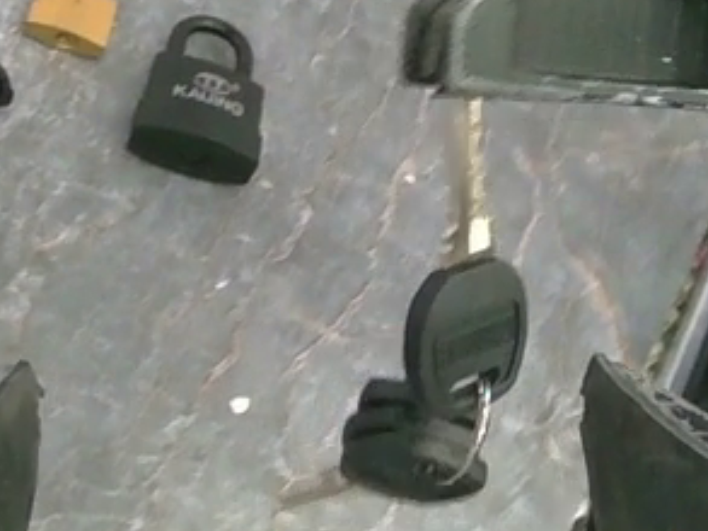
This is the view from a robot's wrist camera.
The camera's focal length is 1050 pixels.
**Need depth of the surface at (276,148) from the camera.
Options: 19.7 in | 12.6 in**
19.7 in

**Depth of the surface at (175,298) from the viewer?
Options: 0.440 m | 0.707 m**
0.440 m

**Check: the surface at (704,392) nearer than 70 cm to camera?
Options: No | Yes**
Yes

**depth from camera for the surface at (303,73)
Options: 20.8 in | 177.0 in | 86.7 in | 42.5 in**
20.8 in

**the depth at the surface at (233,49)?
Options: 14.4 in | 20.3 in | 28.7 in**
20.3 in

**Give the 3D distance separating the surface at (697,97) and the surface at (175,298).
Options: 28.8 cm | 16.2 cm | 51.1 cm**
28.8 cm

